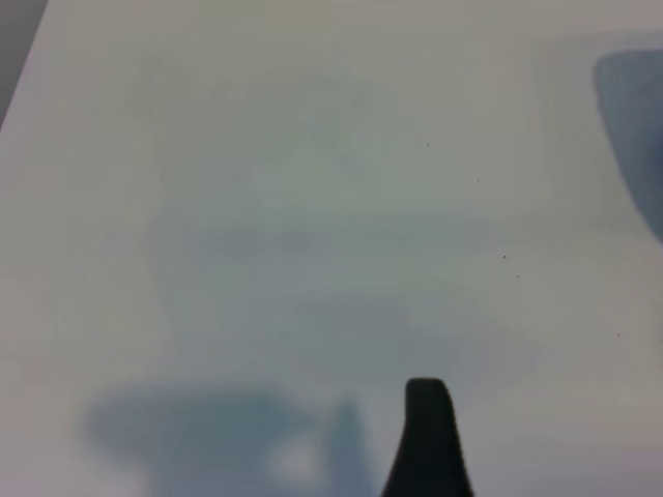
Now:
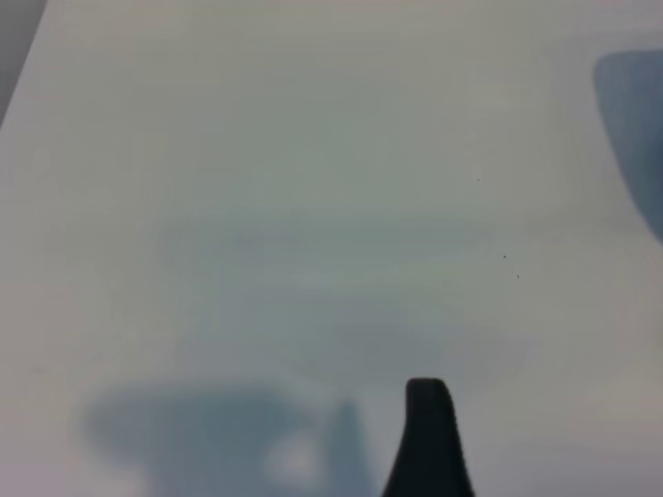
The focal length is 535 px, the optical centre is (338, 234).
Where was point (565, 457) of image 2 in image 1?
[565, 458]
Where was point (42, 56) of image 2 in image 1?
[42, 57]
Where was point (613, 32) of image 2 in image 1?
[613, 33]
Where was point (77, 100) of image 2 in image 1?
[76, 101]
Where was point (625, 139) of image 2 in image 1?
[624, 140]
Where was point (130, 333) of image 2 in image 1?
[130, 335]
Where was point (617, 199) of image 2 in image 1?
[617, 200]
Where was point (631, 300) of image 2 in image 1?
[630, 302]
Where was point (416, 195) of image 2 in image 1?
[416, 196]
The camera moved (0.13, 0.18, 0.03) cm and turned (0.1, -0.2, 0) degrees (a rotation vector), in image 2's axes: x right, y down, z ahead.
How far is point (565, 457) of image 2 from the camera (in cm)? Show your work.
Same point in image 1: (565, 458)
Lens distortion: small
Without the rotation = (565, 458) rotated by (-0.1, 0.2, 0) degrees = (567, 459)
Disparity in x = 567 - 565 = 2 px, too small to triangulate
Estimated depth ~ 25.9 cm
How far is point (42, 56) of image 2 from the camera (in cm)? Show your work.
Same point in image 1: (42, 57)
Lens distortion: small
Without the rotation = (42, 57) rotated by (-0.1, 0.2, 0) degrees = (45, 58)
Disparity in x = 45 - 42 = 3 px, too small to triangulate
Estimated depth ~ 41.1 cm
